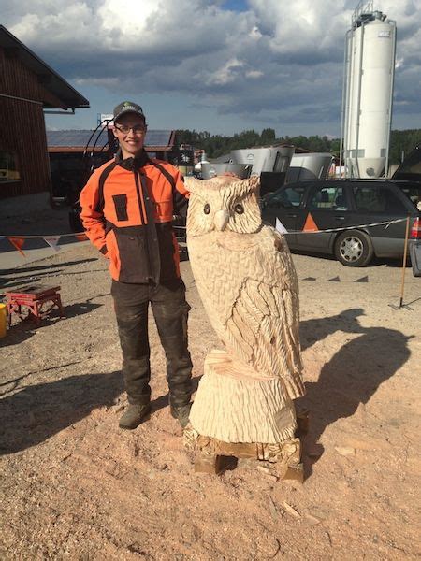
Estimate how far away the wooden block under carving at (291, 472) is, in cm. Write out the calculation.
Edge pixels: (283, 473), (304, 473)
Physical size ≈ 11.5 cm
Apparent size = 304 - 283 = 21 px
Focal length ≈ 450 px
Depth = focal length × physical size / apparent size = 450 × 11.5 / 21 = 246.4 cm
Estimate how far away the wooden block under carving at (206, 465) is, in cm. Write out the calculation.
Edge pixels: (194, 464), (220, 464)
Physical size ≈ 14.7 cm
Apparent size = 220 - 194 = 26 px
Depth = focal length × physical size / apparent size = 450 × 14.7 / 26 = 254.4 cm
